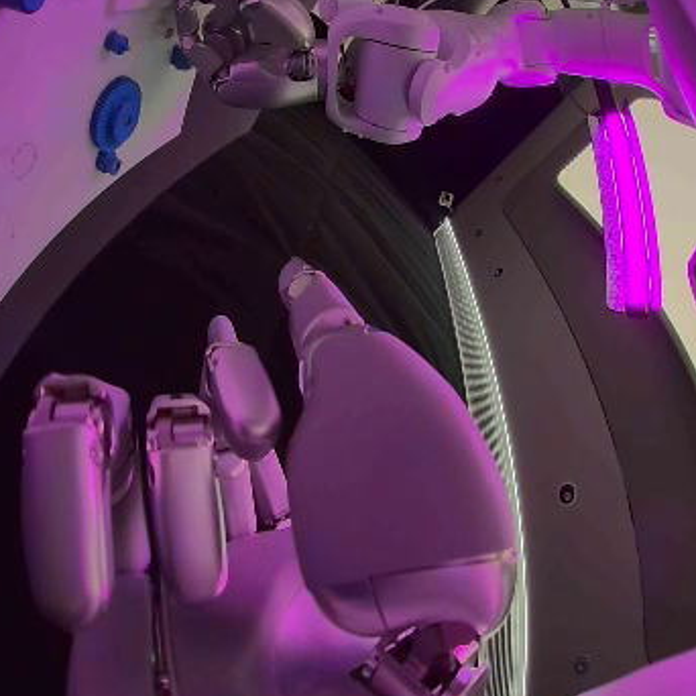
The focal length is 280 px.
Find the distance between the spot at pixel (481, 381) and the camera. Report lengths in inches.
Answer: about 69.0 in
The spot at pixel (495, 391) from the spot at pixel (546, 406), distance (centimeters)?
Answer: about 34.8 cm
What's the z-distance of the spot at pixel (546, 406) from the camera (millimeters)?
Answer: about 1311 mm
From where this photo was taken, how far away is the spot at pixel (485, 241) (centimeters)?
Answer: about 238.2 cm
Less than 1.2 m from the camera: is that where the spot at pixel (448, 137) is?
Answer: nope
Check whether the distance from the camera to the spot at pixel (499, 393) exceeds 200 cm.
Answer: nope
